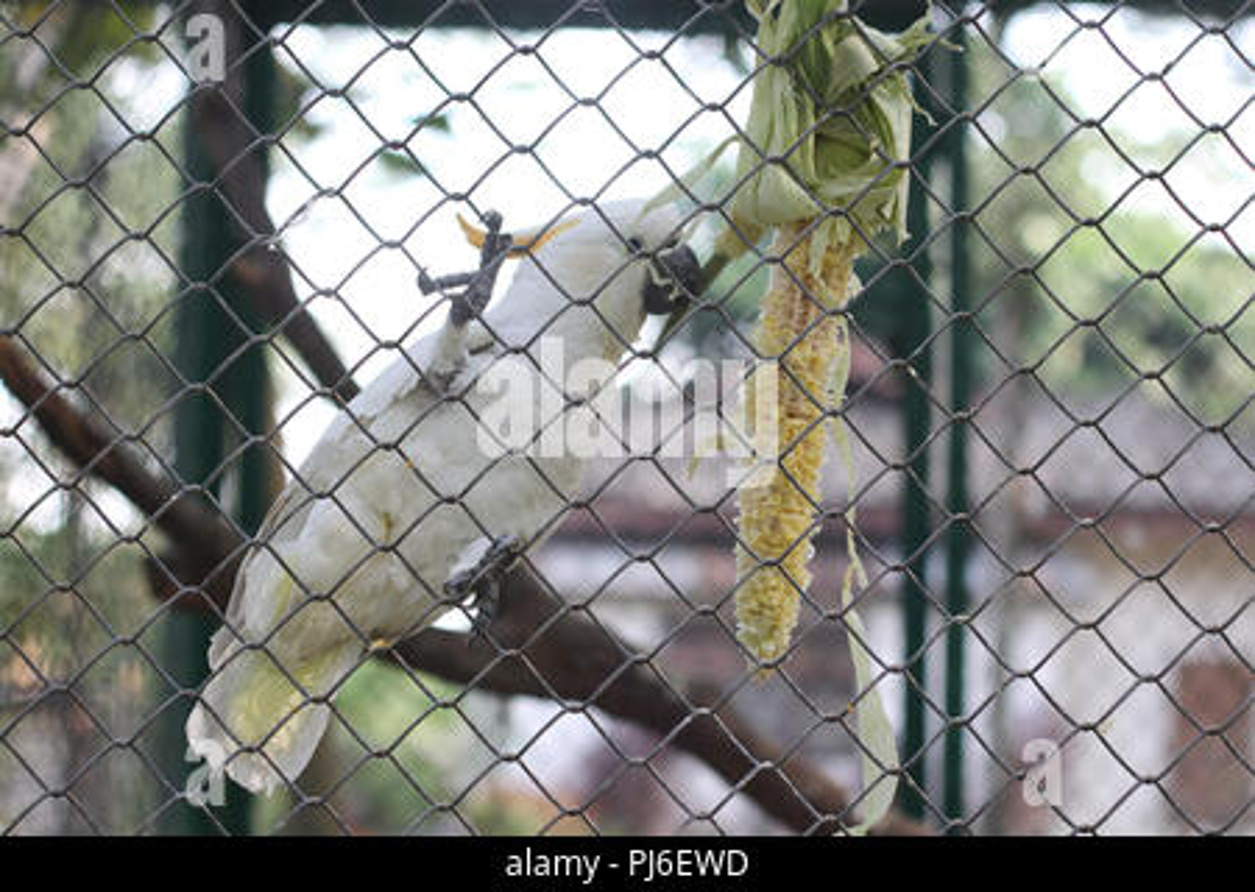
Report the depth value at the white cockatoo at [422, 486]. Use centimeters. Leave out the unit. 110.4
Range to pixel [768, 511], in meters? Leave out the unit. 0.963
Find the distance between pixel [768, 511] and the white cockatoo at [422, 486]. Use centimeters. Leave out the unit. 21.8
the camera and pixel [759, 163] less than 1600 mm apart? Yes
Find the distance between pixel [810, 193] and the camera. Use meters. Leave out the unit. 0.952
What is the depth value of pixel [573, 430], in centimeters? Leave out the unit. 109.0
